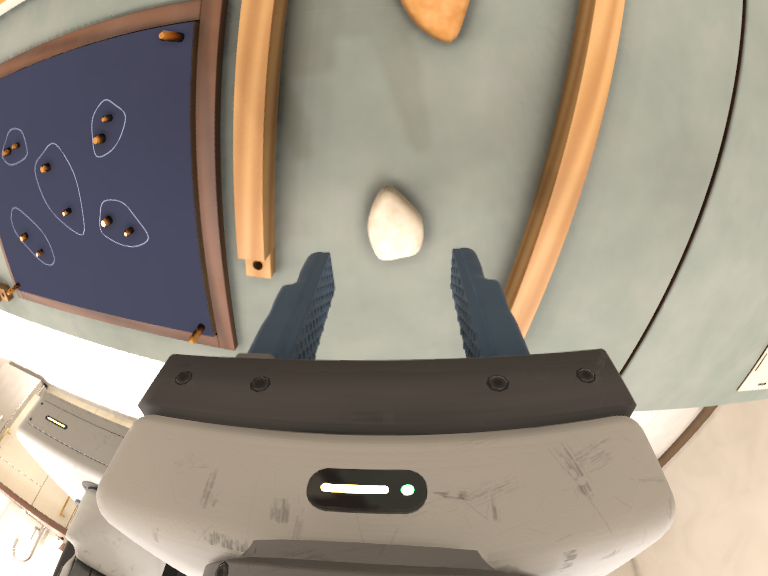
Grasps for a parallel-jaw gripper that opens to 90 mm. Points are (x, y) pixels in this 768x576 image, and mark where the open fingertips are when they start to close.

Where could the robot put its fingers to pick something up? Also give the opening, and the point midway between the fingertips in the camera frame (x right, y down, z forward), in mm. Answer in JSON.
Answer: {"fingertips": [[351, 225], [440, 215]], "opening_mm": 53, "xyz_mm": [7, -40, 208]}

